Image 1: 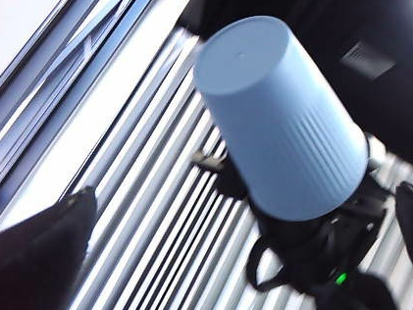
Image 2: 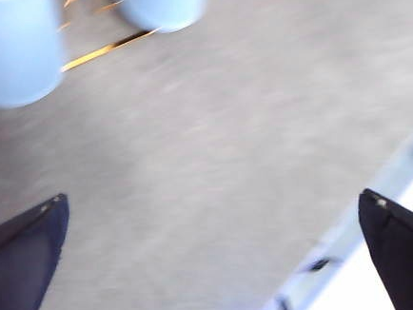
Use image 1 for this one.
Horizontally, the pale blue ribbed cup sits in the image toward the right.
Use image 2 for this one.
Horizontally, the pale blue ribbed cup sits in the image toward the left.
